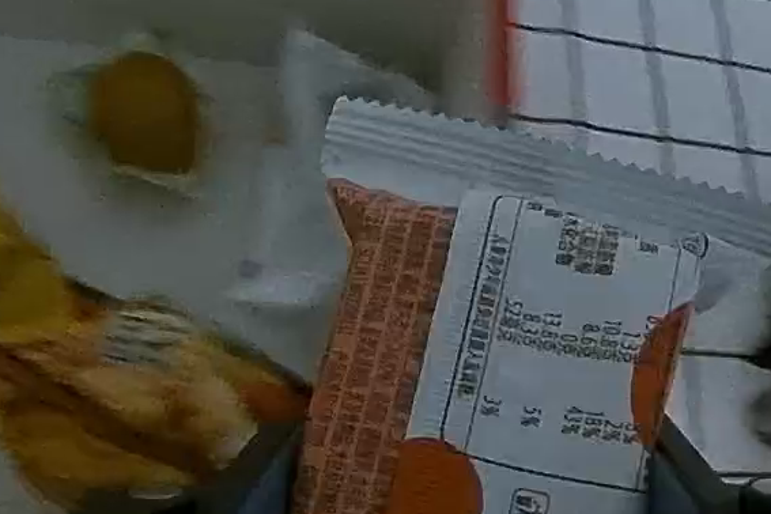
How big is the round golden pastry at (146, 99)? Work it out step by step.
Actual size ≈ 4.0 cm
Edge pixels: (146, 50), (146, 169)
Size in the image = 169 − 50 = 119 px
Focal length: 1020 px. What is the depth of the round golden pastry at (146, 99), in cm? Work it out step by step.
Distance = focal length × actual size / size in the image = 1020 × 4.0 / 119 = 34.3 cm
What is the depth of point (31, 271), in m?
0.29
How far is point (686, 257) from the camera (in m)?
0.14
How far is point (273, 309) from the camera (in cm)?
28.9
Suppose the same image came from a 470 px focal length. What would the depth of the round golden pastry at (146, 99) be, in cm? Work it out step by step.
Distance = focal length × actual size / size in the image = 470 × 4.0 / 119 = 15.8 cm
